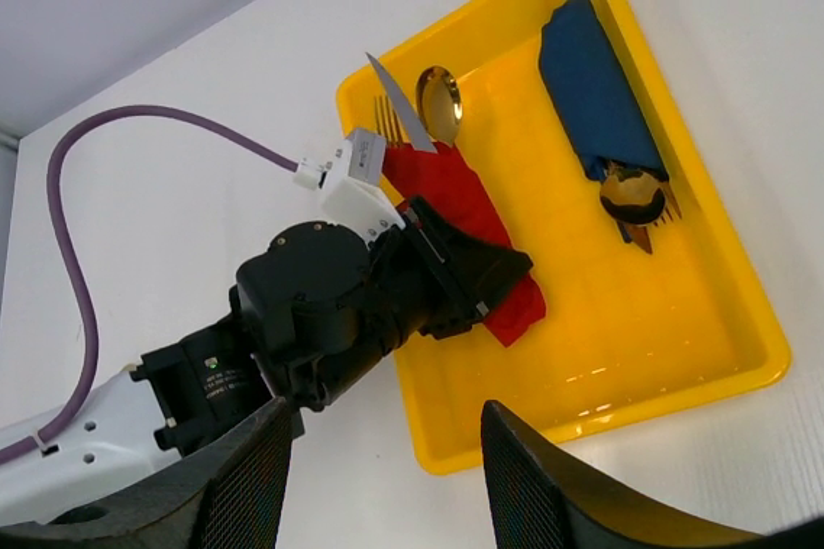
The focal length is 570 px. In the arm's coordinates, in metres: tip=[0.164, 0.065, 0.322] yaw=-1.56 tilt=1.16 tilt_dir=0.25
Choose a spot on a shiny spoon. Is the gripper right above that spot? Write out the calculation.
Shiny spoon: at (438, 87)
Where the gripper would land: (598, 455)
Gap right in the image ≈ -0.082 m
Gap up in the image ≈ 0.278 m
Image right, in the arm's axes = (cos(yaw), sin(yaw)) = (cos(-1.56), sin(-1.56)) = (0.011, -1.000)
Image up, in the arm's axes = (-sin(yaw), cos(yaw)) = (1.000, 0.011)
Move = gap right × image right + gap up × image up = -0.082 × (0.011, -1.000) + 0.278 × (1.000, 0.011) = (0.277, 0.085) m
Target = tip + move = (0.164, 0.065) + (0.277, 0.085) = (0.441, 0.150) m
Distance to move = √(0.277² + 0.085²) = 0.290 m
Lined up (within 0.02 m)? 0.290 ≥ 0.02, so no
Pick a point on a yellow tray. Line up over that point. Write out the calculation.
Yellow tray: at (646, 336)
Where the gripper would land: (598, 455)
Gap right in the image ≈ 0.040 m
Gap up in the image ≈ 0.085 m
Image right, in the arm's axes = (cos(yaw), sin(yaw)) = (cos(-1.56), sin(-1.56)) = (0.011, -1.000)
Image up, in the arm's axes = (-sin(yaw), cos(yaw)) = (1.000, 0.011)
Move = gap right × image right + gap up × image up = 0.040 × (0.011, -1.000) + 0.085 × (1.000, 0.011) = (0.085, -0.039) m
Target = tip + move = (0.164, 0.065) + (0.085, -0.039) = (0.249, 0.026) m
Distance to move = √(0.085² + (-0.039)²) = 0.094 m
Lined up to begin with (within 0.02 m)? 0.094 ≥ 0.02, so no
